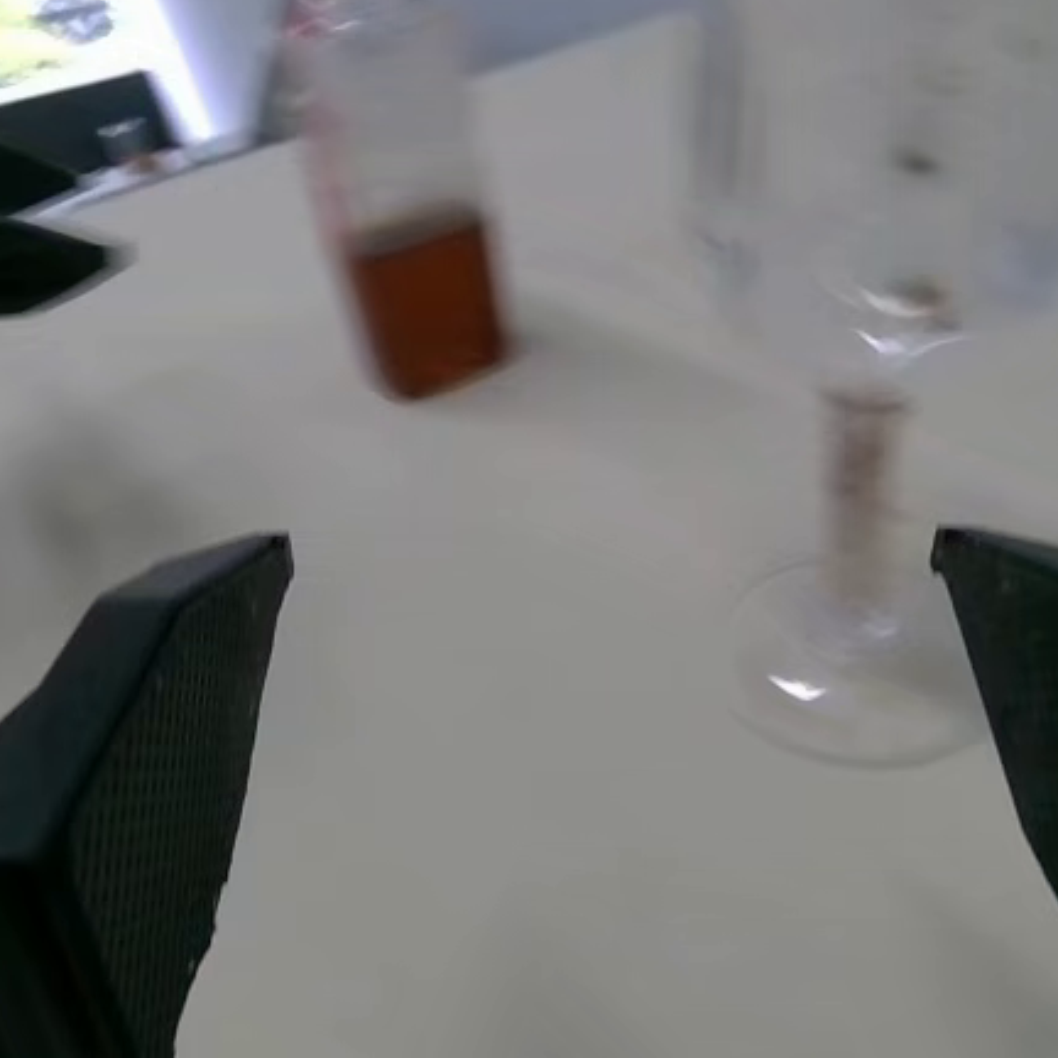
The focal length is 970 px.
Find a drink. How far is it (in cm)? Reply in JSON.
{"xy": [420, 273], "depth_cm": 35.4}
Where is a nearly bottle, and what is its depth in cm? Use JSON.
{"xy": [371, 42], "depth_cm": 31.5}
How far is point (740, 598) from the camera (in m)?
0.247
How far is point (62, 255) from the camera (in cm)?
27.2
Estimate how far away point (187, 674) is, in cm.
7.4
